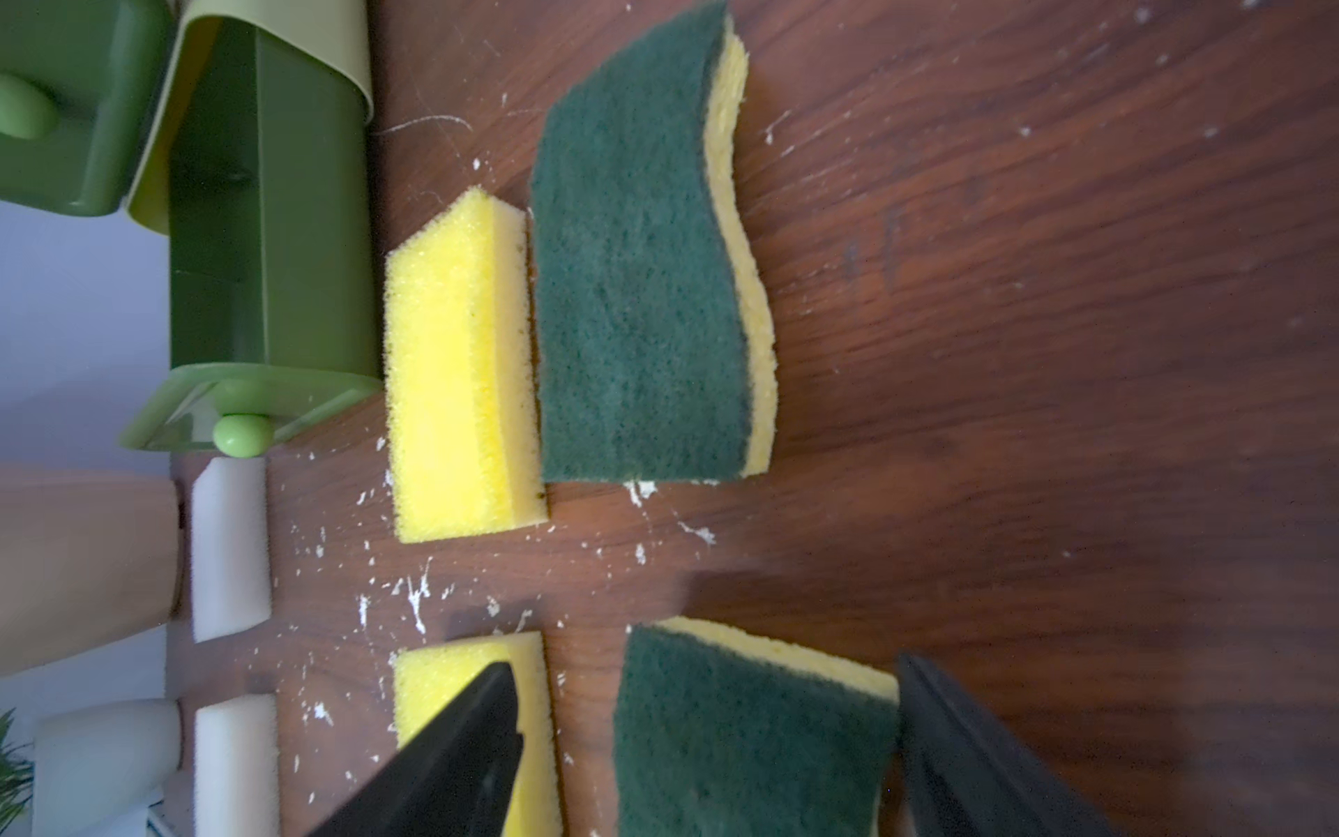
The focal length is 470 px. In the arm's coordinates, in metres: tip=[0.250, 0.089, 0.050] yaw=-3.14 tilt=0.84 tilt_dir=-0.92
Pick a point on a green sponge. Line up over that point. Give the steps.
Green sponge: pixel (754, 740)
Going straight down, the gripper lands at: (719, 671)
Error right in the image ≈ 0.008 m
Error up in the image ≈ -0.011 m
Image right, in the arm's axes = (cos(yaw), sin(yaw)) = (cos(-3.14), sin(-3.14)) = (-1.000, -0.002)
Image up, in the arm's axes = (-sin(yaw), cos(yaw)) = (0.002, -1.000)
Move = error right × image right + error up × image up = 0.008 × (-1.000, -0.002) + (-0.011) × (0.002, -1.000) = (-0.008, 0.011) m
Goal = tip + move = (0.250, 0.089) + (-0.008, 0.011) = (0.242, 0.100) m
Length of the move = √((-0.008)² + 0.011²) = 0.014 m
Already lined up (within 0.02 m)? 0.014 < 0.02, so yes
